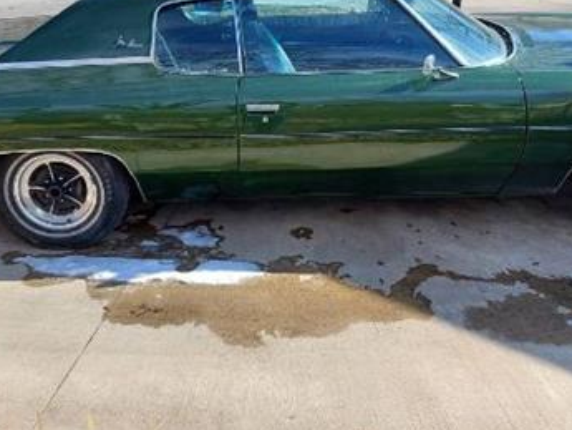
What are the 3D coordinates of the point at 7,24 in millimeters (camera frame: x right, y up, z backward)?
(-1711, 1170, -4915)

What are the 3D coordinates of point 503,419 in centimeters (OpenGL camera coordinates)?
(74, -70, -280)

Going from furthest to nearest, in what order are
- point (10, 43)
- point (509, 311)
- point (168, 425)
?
point (10, 43), point (509, 311), point (168, 425)

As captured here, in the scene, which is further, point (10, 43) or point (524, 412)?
point (10, 43)

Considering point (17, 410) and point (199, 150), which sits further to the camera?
point (199, 150)

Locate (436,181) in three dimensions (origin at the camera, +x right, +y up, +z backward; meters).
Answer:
(0.73, 0.16, -3.92)

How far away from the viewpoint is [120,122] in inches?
146

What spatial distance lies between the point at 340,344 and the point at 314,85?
1.24 metres

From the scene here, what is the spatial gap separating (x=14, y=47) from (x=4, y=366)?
166 cm

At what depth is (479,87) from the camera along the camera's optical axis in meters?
3.77

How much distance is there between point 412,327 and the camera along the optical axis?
3355mm

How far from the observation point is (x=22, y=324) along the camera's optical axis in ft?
11.1

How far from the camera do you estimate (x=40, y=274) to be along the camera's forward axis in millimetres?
3806

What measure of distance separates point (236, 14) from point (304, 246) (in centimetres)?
118

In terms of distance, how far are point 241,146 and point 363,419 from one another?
1.49 metres

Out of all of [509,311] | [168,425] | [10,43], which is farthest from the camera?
[10,43]

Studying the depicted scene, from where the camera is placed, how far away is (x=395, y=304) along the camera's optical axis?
3.53 meters

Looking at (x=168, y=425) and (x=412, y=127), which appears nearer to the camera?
(x=168, y=425)

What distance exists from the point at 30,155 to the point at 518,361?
7.75 feet

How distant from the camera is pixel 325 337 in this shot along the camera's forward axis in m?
3.28

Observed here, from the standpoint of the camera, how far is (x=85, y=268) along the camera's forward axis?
12.7 feet

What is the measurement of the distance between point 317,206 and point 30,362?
189 cm

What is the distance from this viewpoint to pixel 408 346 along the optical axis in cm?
323
